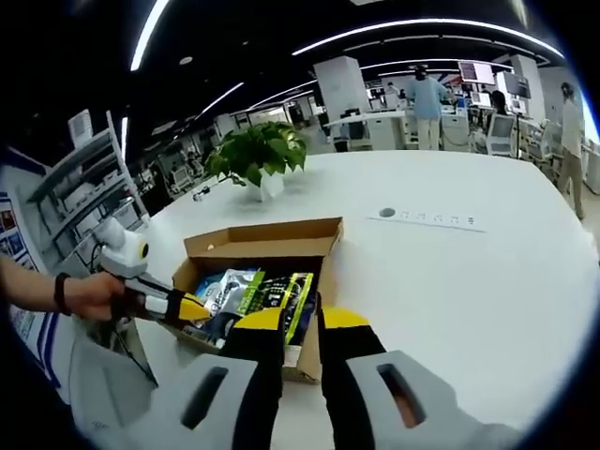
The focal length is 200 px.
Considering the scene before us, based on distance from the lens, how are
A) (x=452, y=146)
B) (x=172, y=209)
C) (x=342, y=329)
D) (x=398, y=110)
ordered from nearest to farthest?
1. (x=342, y=329)
2. (x=172, y=209)
3. (x=452, y=146)
4. (x=398, y=110)

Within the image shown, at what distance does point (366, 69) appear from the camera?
4376 mm

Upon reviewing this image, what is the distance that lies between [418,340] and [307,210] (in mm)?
452

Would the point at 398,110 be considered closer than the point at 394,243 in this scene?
No

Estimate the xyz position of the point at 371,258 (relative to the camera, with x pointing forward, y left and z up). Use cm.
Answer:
(34.3, -13.0, -6.6)

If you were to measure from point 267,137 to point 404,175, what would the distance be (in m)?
0.47

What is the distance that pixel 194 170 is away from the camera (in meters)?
4.80

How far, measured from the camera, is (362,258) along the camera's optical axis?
1.154ft

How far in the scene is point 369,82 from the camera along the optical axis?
15.135ft

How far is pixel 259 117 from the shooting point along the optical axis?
544.2 cm

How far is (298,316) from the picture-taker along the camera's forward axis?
20.7 centimetres

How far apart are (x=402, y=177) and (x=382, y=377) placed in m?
0.65

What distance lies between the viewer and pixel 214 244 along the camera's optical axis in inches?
17.27

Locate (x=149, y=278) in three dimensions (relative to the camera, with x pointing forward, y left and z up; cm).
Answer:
(23.5, 23.8, -8.9)

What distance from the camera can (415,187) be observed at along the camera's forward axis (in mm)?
507

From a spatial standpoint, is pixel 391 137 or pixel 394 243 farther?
pixel 391 137

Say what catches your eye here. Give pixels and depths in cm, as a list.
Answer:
- white table (450, 272): 25.0 cm
- potted plant (258, 159): 61.1 cm

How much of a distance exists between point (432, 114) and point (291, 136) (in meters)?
2.12
